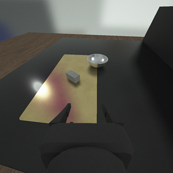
What is the depth gap between the gripper fingertips and the bowl located at x=97, y=60, along the approach direction only (m)? Digits only.
=> 0.418
If we only count the gripper's forward direction, how far is the block located at x=72, y=76 from the fingertips (m)? Digits only.
=> 0.224
How far do I shift left or right to line up with the bowl located at x=97, y=60 (m)? Digits only. Use signs: + is left.
=> -0.079
Would you say the block located at x=72, y=76 is left or right of the gripper?
=> left
Up-down offset from the TCP line to the block located at x=72, y=76, per the wrist camera (m)? Digits only. Count up as positive.
=> 0.005
